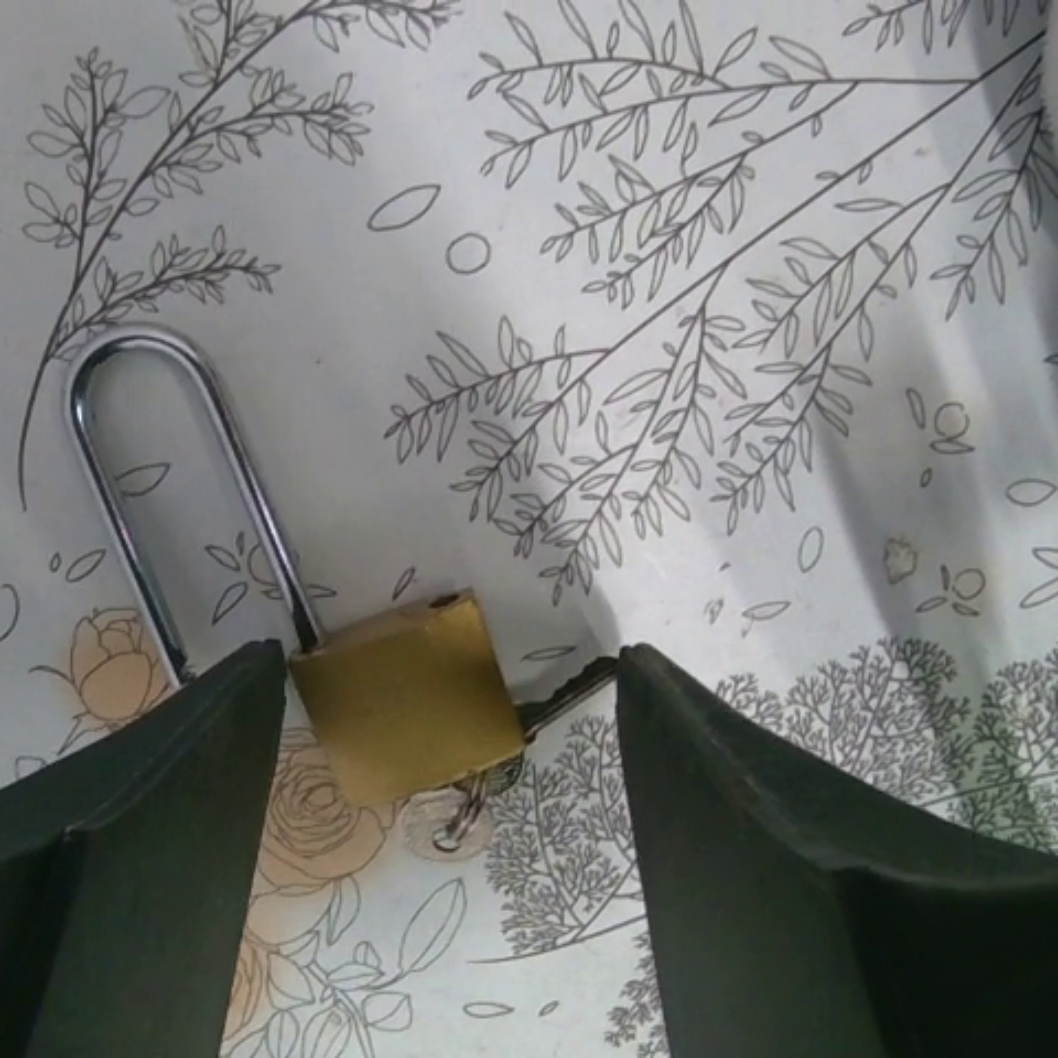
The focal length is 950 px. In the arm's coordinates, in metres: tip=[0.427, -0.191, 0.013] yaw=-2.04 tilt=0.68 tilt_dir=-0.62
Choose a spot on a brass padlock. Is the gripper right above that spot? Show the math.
Brass padlock: pixel (400, 682)
Where the gripper would land: (451, 658)
Error right in the picture ≈ -0.008 m
Error up in the picture ≈ -0.001 m
Picture right, in the arm's axes = (cos(yaw), sin(yaw)) = (cos(-2.04), sin(-2.04)) = (-0.452, -0.892)
Picture up, in the arm's axes = (-sin(yaw), cos(yaw)) = (0.892, -0.452)
Move = error right · picture right + error up · picture up = -0.008 · (-0.452, -0.892) + (-0.001) · (0.892, -0.452) = (0.003, 0.008) m
New position = tip + move = (0.427, -0.191) + (0.003, 0.008) = (0.430, -0.183) m
Distance to move = √(0.003² + 0.008²) = 0.009 m
Lined up (within 0.02 m)? 0.009 < 0.02, so yes
